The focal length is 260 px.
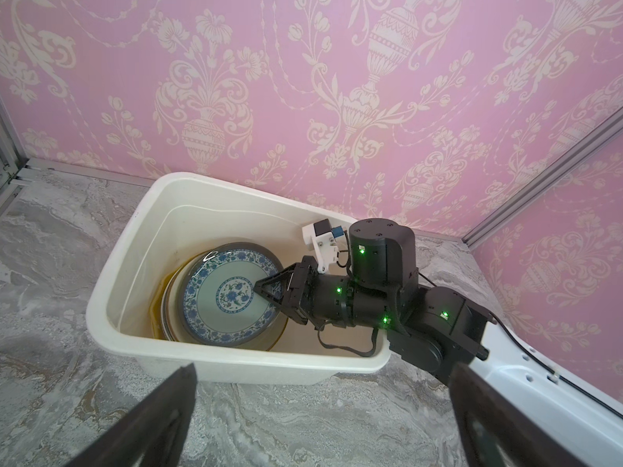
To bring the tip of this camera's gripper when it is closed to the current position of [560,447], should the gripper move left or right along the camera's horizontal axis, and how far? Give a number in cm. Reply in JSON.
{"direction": "right", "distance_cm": 5.3}

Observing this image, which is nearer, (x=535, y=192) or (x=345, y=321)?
(x=345, y=321)

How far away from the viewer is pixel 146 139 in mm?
528

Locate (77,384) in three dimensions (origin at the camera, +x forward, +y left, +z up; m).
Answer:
(0.350, 0.296, -0.179)

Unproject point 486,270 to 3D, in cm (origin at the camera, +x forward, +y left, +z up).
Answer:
(85.9, -59.0, -11.7)

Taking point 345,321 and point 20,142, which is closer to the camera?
point 345,321

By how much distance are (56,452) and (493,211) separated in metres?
1.060

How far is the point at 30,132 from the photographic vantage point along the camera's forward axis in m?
0.498

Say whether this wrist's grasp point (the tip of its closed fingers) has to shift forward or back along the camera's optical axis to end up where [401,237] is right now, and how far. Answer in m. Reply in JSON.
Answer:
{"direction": "forward", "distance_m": 0.170}

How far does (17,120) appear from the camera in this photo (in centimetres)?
48.0

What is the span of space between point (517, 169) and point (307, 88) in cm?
62.0

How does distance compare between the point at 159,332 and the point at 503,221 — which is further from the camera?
the point at 503,221

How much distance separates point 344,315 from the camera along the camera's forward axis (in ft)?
1.048

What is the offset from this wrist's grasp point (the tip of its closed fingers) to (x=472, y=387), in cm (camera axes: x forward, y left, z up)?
(-1.5, -4.7, 0.5)

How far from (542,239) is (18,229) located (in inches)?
45.53

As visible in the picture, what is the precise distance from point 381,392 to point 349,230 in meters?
0.339

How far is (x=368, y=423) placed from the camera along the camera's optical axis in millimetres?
440

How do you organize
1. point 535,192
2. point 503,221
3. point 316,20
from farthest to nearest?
point 503,221 > point 535,192 > point 316,20

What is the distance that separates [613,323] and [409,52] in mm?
724

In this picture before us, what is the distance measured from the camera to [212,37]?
0.415 metres

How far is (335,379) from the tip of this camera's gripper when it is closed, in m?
0.417

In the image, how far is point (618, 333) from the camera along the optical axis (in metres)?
0.563

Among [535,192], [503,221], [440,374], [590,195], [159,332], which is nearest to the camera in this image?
[440,374]

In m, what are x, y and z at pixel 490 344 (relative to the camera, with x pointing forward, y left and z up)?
(0.242, -0.169, -0.098)

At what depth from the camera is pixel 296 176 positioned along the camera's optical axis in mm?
632

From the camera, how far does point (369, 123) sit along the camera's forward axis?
1.801ft

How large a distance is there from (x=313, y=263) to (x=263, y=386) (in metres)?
0.213
